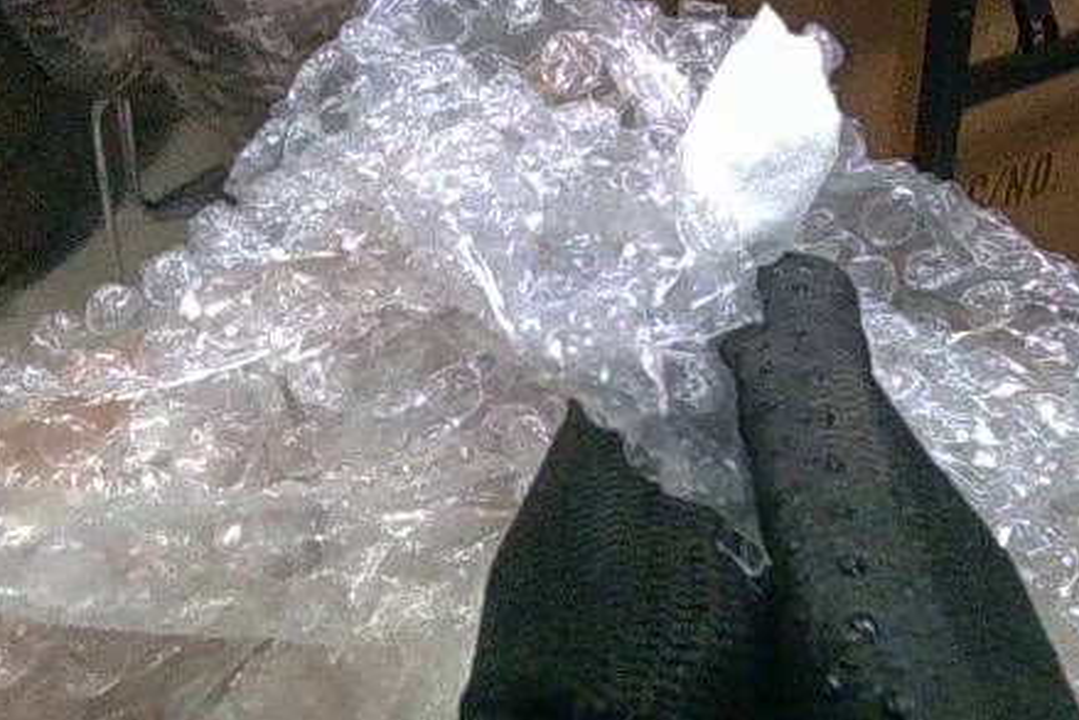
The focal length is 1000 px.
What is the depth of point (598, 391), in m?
0.069
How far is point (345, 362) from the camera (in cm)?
10.5
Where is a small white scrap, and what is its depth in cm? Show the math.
Pixel: (763, 126)
Opposite edges: (699, 101), (829, 166)
Size in pixels = sqrt((829 - 699)^2 + (166 - 101)^2) = 145 px
Actual size ≈ 1.3 cm
Distance from the camera = focal length * actual size / size in pixels = 1000 * 1.3 / 145 = 9.0 cm
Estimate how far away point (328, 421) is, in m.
0.105
